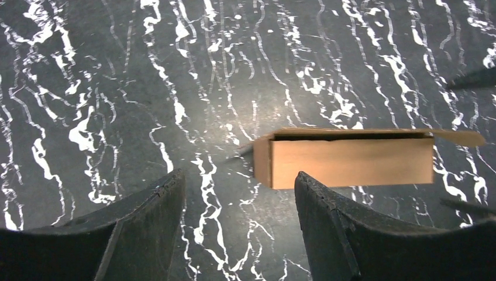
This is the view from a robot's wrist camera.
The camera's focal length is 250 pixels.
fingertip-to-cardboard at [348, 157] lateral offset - 0.108 meters right
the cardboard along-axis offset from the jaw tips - 0.069 meters
